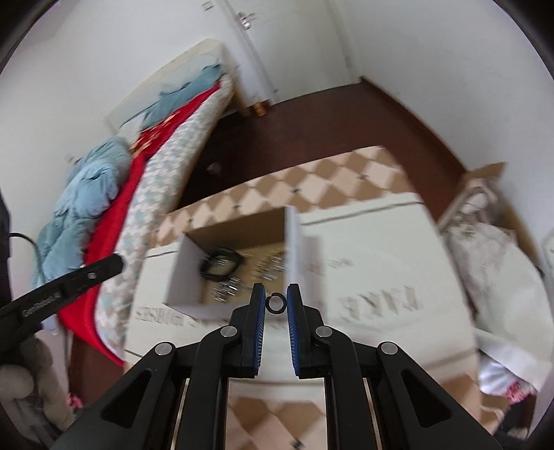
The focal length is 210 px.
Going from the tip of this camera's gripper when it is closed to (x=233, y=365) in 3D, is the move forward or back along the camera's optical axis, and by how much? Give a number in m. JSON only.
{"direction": "back", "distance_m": 0.068}

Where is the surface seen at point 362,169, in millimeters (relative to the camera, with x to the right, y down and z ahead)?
(154, -117, 345)

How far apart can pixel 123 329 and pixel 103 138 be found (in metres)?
2.497

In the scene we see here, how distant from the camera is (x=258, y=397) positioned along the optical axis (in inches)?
8.05

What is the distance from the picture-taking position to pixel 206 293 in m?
0.319

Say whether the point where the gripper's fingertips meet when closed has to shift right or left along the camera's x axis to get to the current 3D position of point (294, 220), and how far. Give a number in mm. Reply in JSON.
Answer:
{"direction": "right", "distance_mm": 22}

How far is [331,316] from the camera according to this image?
0.234m

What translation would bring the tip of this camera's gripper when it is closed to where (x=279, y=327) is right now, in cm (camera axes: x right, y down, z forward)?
(0.4, 7.9, 12.1)

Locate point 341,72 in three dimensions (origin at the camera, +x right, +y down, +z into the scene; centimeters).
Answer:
(63.2, -155.7, 153.5)

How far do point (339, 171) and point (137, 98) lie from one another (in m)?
2.352

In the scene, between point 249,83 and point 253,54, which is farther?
point 249,83

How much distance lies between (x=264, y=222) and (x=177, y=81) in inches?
81.34

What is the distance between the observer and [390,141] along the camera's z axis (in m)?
1.005

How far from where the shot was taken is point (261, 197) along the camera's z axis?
0.398 m

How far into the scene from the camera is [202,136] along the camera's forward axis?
3.043 ft

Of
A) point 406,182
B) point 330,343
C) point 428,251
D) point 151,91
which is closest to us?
point 330,343

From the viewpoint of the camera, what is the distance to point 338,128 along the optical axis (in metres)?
1.233

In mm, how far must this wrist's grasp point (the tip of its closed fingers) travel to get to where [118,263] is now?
144

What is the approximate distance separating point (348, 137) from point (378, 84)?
0.781 metres

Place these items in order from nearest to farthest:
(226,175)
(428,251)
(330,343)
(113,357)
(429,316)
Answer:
(330,343)
(429,316)
(428,251)
(113,357)
(226,175)

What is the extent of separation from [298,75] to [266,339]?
7.019ft

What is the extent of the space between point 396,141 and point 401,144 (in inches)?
1.66

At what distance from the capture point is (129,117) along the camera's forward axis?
66.22 inches

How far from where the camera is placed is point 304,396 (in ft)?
0.620

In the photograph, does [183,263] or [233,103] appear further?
[233,103]

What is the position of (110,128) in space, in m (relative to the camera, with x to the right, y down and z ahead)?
(-1.984, -1.282, 1.751)
